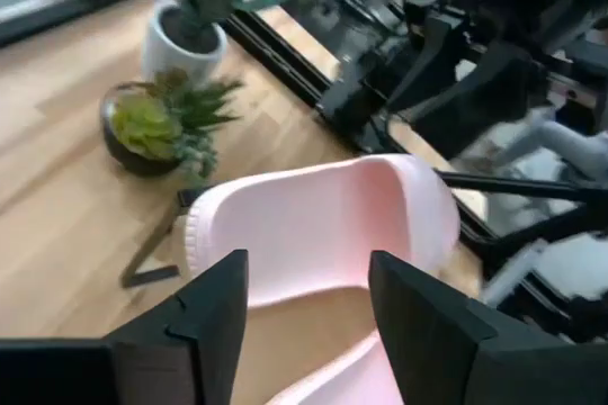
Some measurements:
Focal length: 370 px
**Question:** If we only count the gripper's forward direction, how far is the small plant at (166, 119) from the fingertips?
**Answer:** about 27.5 centimeters

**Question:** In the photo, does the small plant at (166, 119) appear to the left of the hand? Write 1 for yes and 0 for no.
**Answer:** 1

